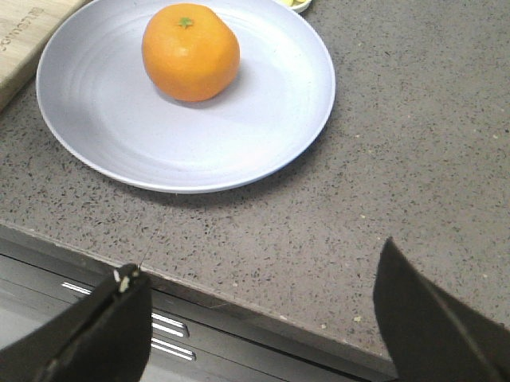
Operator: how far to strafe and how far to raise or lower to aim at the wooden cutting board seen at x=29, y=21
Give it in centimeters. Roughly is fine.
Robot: 20 to the left; 8 up
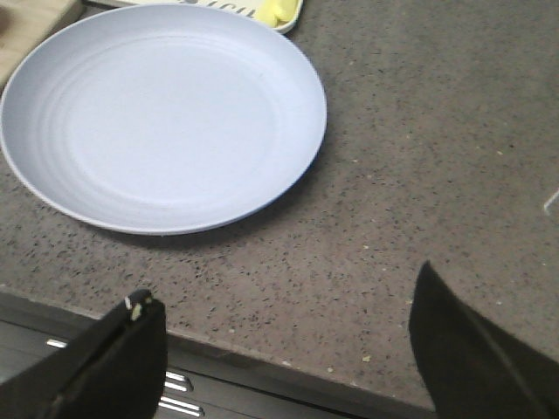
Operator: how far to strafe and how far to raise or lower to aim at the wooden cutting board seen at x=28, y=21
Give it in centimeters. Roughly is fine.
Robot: 22 to the left; 8 up
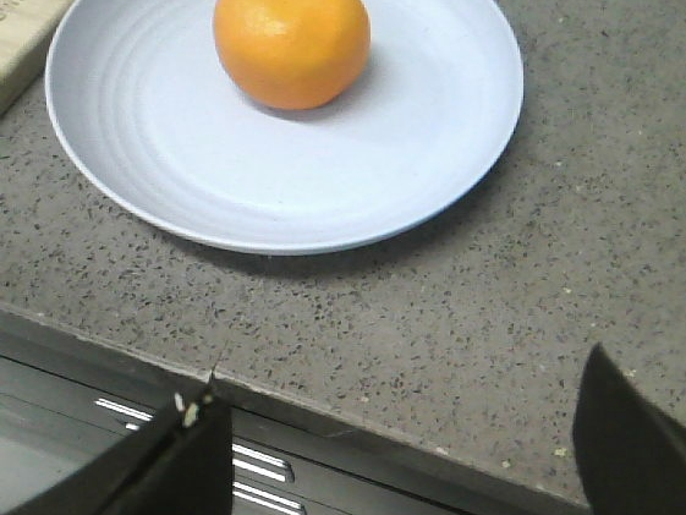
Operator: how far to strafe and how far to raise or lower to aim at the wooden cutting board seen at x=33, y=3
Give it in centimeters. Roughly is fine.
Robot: 19 to the left; 8 up
